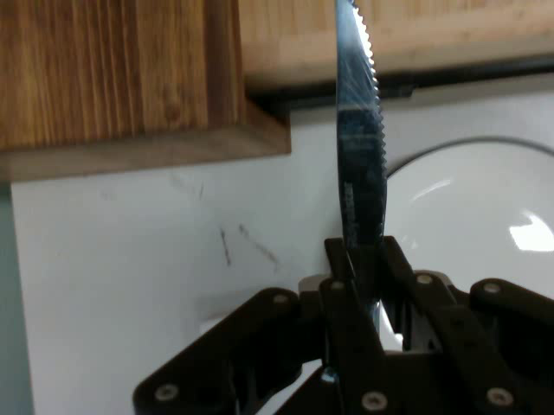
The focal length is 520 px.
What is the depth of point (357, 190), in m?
0.176
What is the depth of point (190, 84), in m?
0.254
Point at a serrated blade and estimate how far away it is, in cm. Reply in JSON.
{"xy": [360, 143], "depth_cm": 17.0}
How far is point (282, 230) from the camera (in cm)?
38.6
